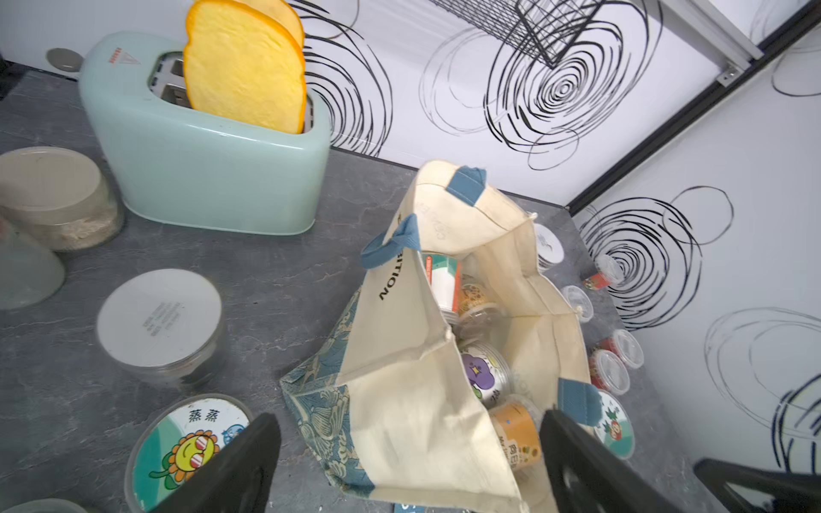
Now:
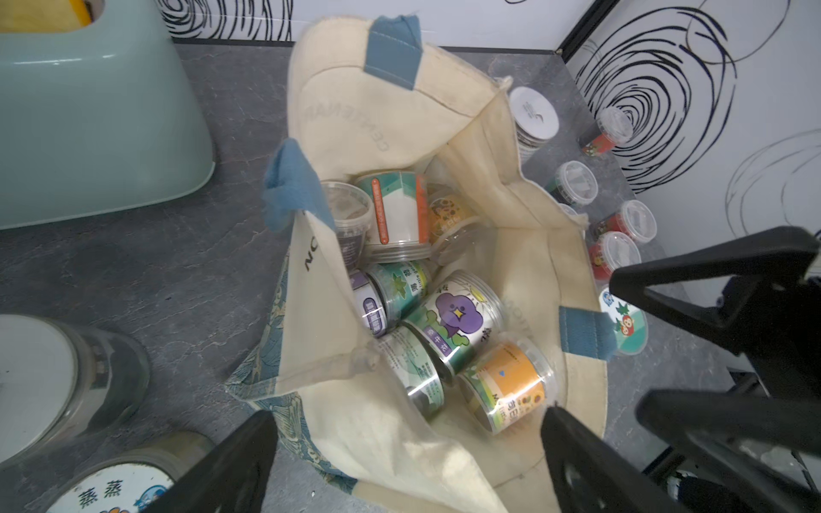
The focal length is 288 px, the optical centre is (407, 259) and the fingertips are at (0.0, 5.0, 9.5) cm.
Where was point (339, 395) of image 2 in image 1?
[394, 383]
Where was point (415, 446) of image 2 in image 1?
[453, 417]
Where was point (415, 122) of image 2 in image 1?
[468, 226]
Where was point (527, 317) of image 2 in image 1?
[531, 389]
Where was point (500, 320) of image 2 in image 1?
[508, 386]
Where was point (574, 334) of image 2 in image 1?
[568, 402]
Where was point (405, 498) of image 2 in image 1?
[422, 492]
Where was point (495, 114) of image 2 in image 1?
[524, 232]
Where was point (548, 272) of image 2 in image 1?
[551, 349]
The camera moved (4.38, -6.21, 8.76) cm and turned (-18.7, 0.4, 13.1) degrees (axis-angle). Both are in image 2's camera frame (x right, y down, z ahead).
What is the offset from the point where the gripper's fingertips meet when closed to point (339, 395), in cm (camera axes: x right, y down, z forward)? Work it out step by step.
In image 1: (394, 383)
Lens distortion: small
Corrected for the turn = (394, 383) rotated by (18.7, -0.4, -13.1) degrees = (409, 283)
Disparity in y = 283 - 395 = -112 px
Pixels from centre = 283 - 259 = 24 px
Depth = (focal length * move down - pixels from centre * move ahead) / disparity = (288 * (-6.21) - 24 * 8.76) / (-112) = (-1788.48 - 210.24) / (-112) = -1998.72 / (-112) = 17.8 cm
Right of the camera: about -4.2 cm
Down from the camera: about 7.9 cm
From the fingertips = (right, down, depth) - fingertips = (-4.2, 7.9, 17.8) - (0.0, 5.0, 9.5) = (-4.2, 2.9, 8.3) cm
Is that point where the fingertips would close? no
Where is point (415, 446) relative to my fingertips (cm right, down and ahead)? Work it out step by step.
In image 1: (453, 417)
Lens distortion: small
Corrected for the turn = (453, 417) rotated by (18.7, -0.4, -13.1) degrees = (467, 298)
Disparity in y = 298 - 446 = -148 px
Pixels from centre = 298 - 259 = 39 px
Depth = (focal length * move down - pixels from centre * move ahead) / disparity = (288 * (-6.21) - 39 * 8.76) / (-148) = (-1788.48 - 341.64) / (-148) = -2130.12 / (-148) = 14.4 cm
Right of the camera: about 0.4 cm
Down from the camera: about 8.8 cm
From the fingertips = (right, down, depth) - fingertips = (0.4, 8.8, 14.4) - (0.0, 5.0, 9.5) = (0.4, 3.8, 4.9) cm
Is that point where the fingertips would close? no
